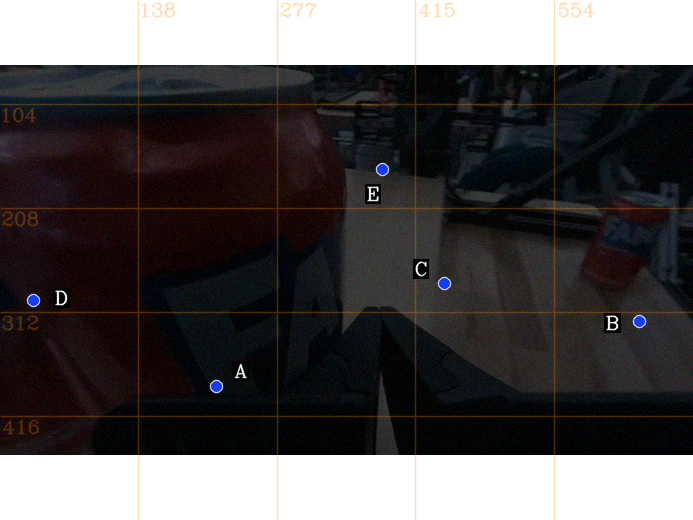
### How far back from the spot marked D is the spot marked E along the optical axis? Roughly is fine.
0.40 meters

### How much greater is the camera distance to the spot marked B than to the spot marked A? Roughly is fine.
0.36 meters

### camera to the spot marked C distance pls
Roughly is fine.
0.48 meters

